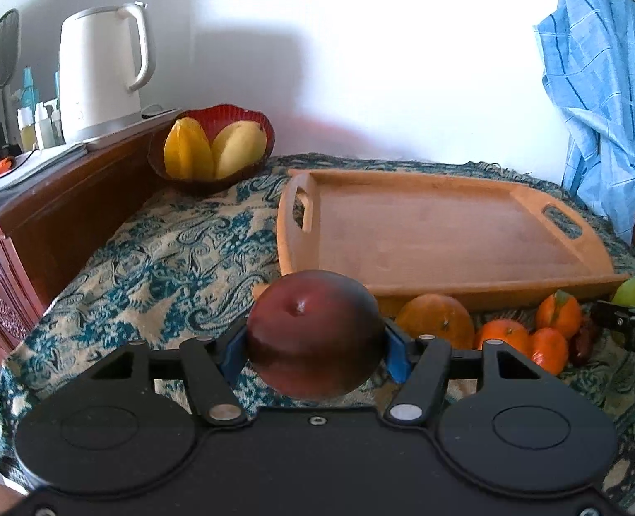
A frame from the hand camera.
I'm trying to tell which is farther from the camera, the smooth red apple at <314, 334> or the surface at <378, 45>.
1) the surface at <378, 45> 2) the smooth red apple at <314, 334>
1
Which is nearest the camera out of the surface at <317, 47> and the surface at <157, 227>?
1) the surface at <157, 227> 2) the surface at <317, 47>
1
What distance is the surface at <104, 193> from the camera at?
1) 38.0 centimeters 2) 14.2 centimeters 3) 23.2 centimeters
1
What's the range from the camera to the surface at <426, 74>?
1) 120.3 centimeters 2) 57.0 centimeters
2
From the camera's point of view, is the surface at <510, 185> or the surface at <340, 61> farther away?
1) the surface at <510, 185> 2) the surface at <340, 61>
2
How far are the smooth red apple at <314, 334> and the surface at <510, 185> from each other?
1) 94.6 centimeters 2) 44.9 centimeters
2
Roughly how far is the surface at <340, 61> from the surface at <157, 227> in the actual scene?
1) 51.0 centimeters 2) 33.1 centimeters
1
